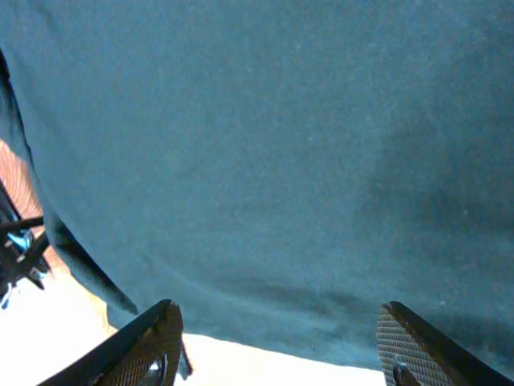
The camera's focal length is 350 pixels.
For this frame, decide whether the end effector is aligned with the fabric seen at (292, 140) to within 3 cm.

yes

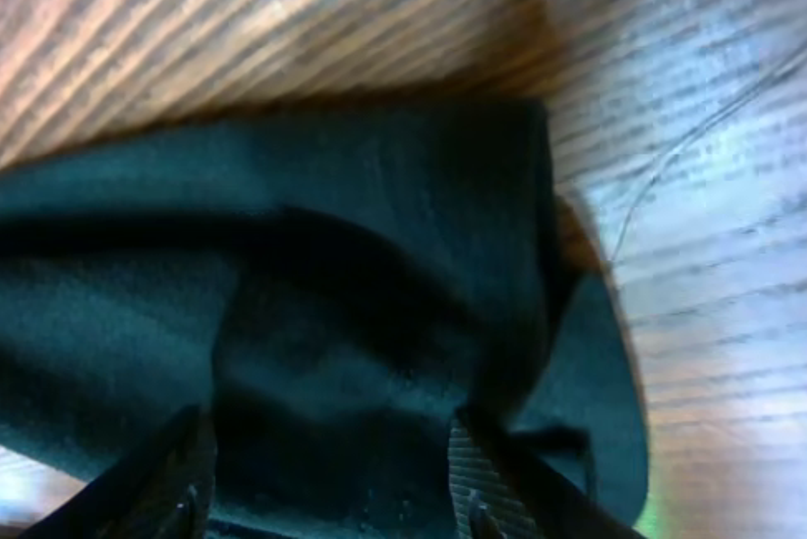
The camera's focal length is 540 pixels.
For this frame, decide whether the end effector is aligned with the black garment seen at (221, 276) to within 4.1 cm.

yes

